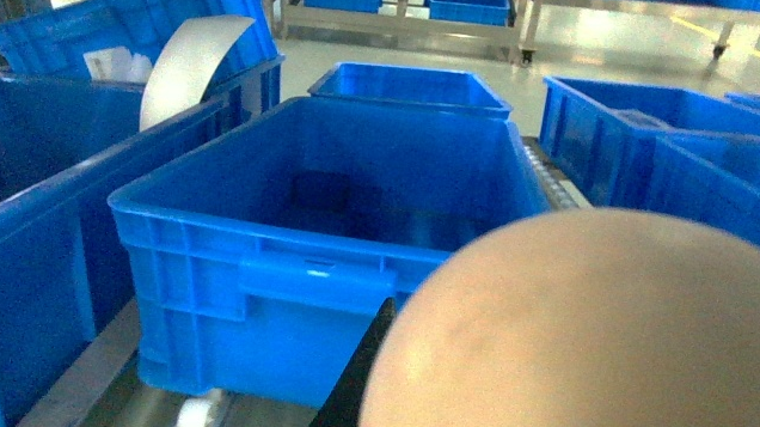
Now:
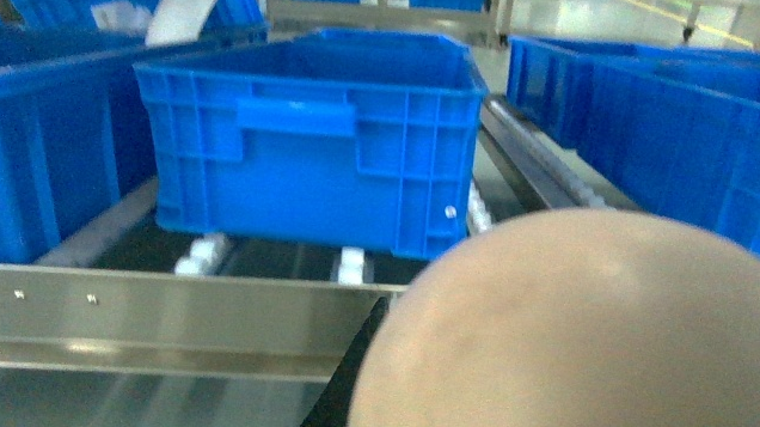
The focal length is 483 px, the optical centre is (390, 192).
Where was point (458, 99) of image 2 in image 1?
hidden
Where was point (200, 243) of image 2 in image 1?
[191, 406]
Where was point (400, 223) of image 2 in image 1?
hidden
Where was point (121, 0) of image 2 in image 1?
[117, 47]
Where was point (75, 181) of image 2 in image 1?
[35, 336]
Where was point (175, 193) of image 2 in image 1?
[161, 344]
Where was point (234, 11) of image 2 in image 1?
[245, 49]
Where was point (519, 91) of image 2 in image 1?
[555, 138]
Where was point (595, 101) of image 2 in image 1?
[655, 183]
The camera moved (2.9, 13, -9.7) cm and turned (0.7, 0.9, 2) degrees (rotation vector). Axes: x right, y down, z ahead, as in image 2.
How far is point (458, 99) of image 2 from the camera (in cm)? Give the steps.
Same point in image 1: hidden, so can't triangulate
Depth by eye ≈ 39.7 cm
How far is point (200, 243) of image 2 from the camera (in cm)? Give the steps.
Same point in image 1: (191, 406)
Lens distortion: small
With the camera's turn undone = (191, 406) rotated by (-0.7, -0.9, -2) degrees = (189, 422)
Disparity in y = 422 - 243 = 179 px
Pixels from centre = 422 - 192 = 230 px
Depth = (focal length * move down - pixels from centre * move ahead) / disparity = (483 * 13 - 230 * (-9.7)) / 179 = (6279 - (-2231)) / 179 = 8510 / 179 = 47.5 cm
